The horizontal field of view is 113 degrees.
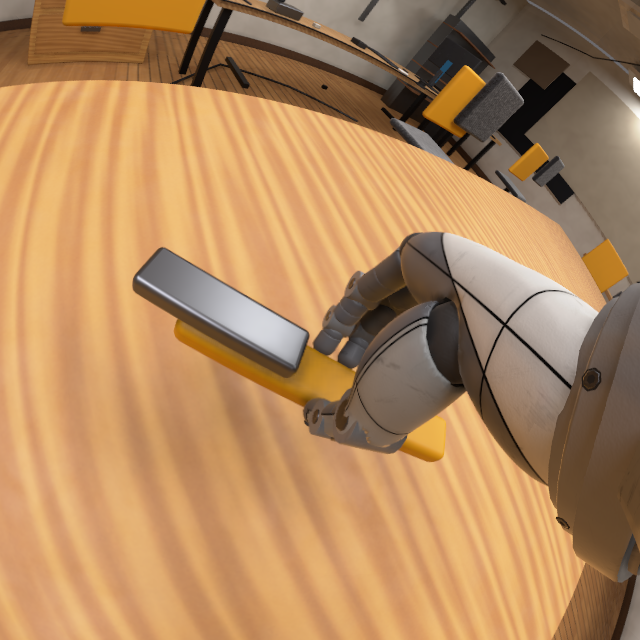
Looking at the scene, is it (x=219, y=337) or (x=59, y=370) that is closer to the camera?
(x=219, y=337)

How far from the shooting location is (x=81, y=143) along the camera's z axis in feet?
0.966

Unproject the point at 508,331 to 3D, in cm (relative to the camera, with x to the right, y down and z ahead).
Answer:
(4.0, 0.2, 6.1)

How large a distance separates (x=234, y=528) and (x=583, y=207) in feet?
18.030

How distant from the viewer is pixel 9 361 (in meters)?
0.170

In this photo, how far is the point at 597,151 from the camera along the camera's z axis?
3041 mm

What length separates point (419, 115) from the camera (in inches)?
177.19

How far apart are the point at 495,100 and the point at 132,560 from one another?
7.315 feet

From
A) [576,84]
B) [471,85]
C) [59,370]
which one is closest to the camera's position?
[59,370]

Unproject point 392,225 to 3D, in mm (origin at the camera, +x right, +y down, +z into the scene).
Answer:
(126, -164, 539)

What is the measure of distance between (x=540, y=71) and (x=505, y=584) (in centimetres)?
623.0

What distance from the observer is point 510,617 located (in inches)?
10.20

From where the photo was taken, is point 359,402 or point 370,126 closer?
point 359,402

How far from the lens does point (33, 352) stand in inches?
7.29

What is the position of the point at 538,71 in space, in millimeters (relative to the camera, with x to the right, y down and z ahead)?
(3527, -4011, 3302)

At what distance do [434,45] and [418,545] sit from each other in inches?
209.19

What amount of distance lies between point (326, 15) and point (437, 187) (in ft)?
13.667

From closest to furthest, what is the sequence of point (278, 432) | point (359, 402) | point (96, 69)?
point (359, 402) < point (278, 432) < point (96, 69)

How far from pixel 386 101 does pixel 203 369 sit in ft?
17.345

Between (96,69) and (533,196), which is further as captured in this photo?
(533,196)

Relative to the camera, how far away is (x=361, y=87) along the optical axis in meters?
4.134

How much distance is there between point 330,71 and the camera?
148.98 inches

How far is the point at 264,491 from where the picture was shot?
233mm
